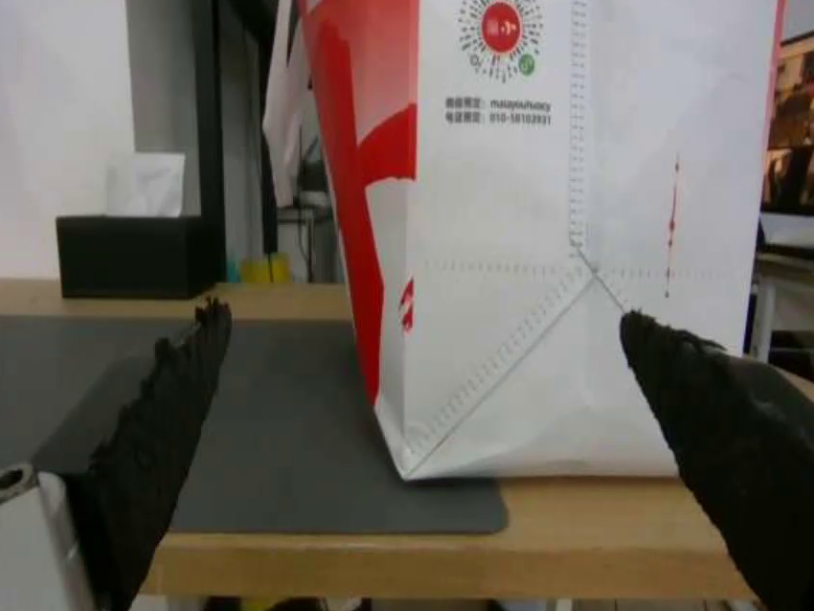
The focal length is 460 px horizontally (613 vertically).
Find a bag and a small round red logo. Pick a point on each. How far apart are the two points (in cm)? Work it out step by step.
Bag: at (546, 140), depth ~ 25.0 cm
Small round red logo: at (501, 25), depth ~ 24.5 cm
Offset across the image ~ 5.2 cm
Depth offset = 25.0 - 24.5 = 0.5 cm
Distance = sqrt(offset across the image**2 + depth offset**2) = sqrt(5.2**2 + 0.5**2) = 5.2 cm
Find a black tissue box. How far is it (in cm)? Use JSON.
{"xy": [112, 257], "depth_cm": 70.4}
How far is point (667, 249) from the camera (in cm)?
25.8
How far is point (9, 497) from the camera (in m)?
0.067
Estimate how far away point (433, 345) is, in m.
0.262
